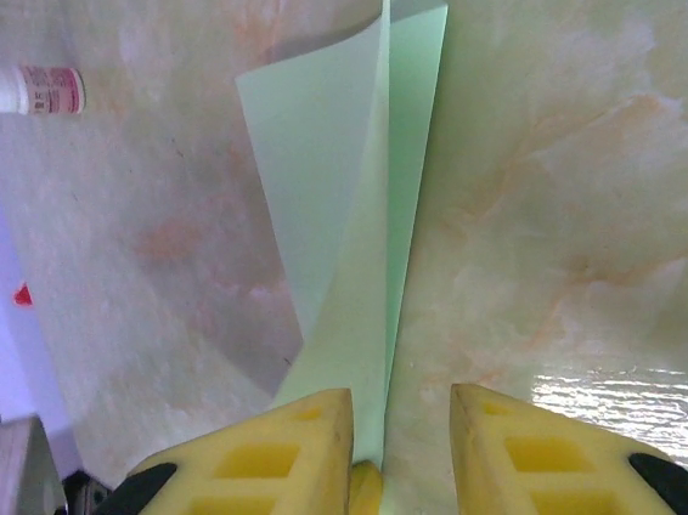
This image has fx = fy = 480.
Measured at the fingertips, my distance to the small white bottle @ column 30, row 89 is 30.4 cm.
The paper @ column 338, row 114 lies roughly 9.1 cm from the fingertips.
